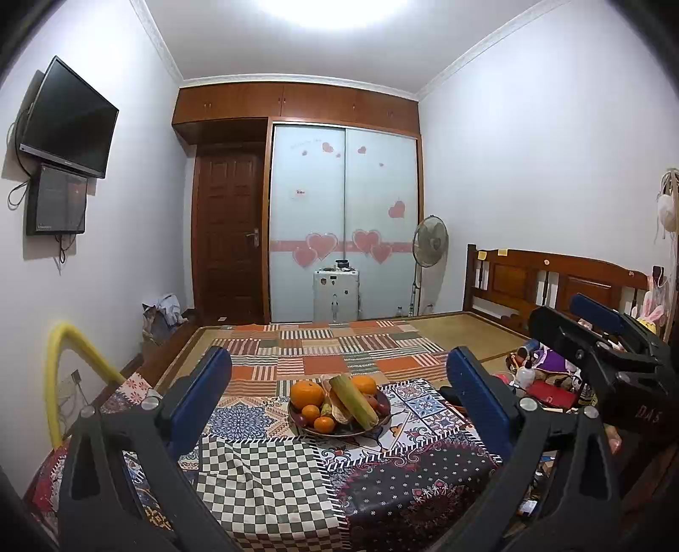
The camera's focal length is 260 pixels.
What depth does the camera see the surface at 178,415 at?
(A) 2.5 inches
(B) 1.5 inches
(A) 2.5 inches
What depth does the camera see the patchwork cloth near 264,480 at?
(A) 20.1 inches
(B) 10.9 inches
(B) 10.9 inches
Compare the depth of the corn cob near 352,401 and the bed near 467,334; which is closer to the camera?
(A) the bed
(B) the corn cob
(B) the corn cob
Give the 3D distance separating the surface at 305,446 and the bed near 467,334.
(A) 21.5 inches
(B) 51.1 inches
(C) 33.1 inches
(B) 51.1 inches
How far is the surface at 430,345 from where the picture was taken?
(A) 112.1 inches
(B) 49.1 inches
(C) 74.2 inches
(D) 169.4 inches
(B) 49.1 inches
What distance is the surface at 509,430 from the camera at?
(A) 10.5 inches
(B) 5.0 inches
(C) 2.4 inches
(C) 2.4 inches
